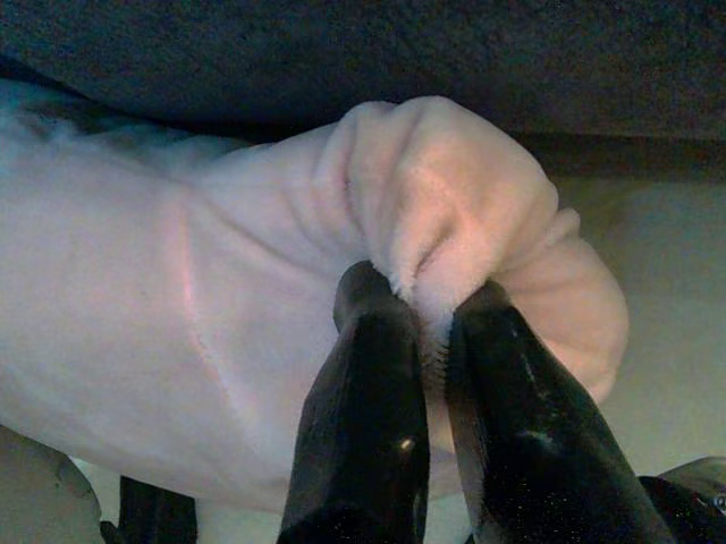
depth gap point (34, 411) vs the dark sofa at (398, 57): 5.2cm.
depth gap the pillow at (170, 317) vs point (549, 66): 2.1cm.
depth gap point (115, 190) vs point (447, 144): 5.5cm.
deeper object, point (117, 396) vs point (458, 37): Point (117, 396).
